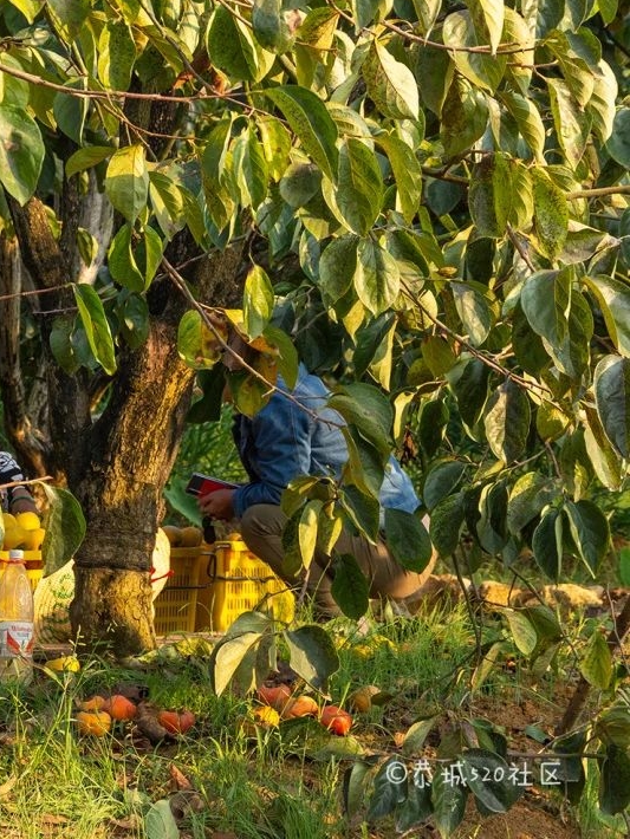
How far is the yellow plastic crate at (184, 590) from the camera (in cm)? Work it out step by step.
Endpoints: (186, 547), (181, 633)
Actual size ≈ 25.4 cm
Size in the image = √((186 − 181)² + (633 − 547)²) = 86 px
Focal length ≈ 2920 px
Distance from the camera = focal length × actual size ÷ size in the image = 2920 × 25.4 ÷ 86 = 862.4 cm
